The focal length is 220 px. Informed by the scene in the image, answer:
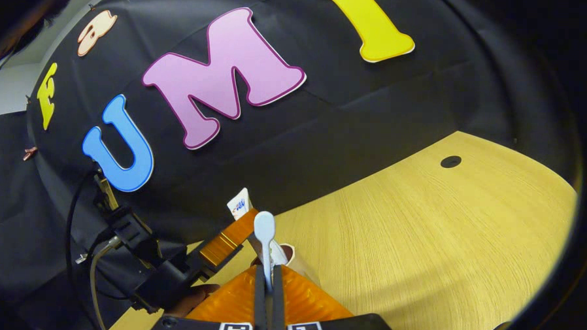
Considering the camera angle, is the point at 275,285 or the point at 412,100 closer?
the point at 275,285

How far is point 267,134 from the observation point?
49.9cm

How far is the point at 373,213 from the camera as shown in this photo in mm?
395

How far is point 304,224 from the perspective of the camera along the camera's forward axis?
0.500m

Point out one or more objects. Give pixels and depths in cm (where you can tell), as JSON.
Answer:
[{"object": "desk", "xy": [435, 241], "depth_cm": 23.5}, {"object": "toothpaste", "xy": [239, 204]}, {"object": "rounded pale cup", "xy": [291, 252]}]

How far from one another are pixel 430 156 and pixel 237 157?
0.502 metres

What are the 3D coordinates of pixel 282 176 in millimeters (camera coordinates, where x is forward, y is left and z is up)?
(560, 28, -34)

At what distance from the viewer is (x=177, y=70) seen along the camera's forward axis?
42.1 centimetres

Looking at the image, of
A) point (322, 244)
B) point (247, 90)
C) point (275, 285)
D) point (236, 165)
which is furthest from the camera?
point (236, 165)

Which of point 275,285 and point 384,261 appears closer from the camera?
point 275,285

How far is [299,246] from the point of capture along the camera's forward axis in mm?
422

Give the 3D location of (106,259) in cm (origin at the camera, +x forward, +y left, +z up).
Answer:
(55.9, 83.0, -47.8)

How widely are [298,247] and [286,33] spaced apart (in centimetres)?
55.1

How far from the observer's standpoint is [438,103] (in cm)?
45.0

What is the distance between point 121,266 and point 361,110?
116.6 centimetres

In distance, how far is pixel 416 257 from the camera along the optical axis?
233mm

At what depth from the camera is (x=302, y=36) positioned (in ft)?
1.310

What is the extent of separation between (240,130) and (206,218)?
1.252 ft
